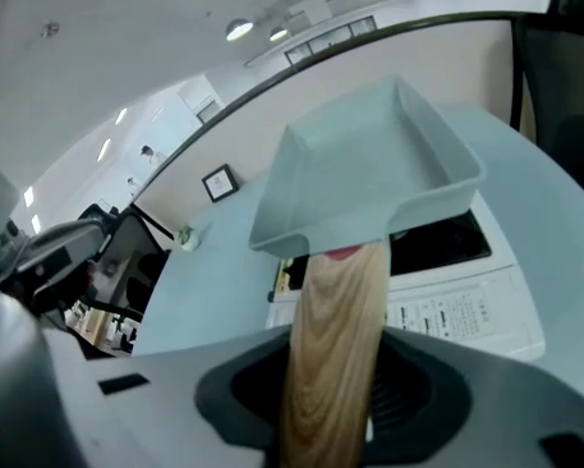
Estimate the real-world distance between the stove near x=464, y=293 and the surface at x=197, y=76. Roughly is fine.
about 593 centimeters

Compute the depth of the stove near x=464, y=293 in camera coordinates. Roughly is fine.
about 11 centimeters

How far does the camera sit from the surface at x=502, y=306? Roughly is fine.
about 9 centimeters

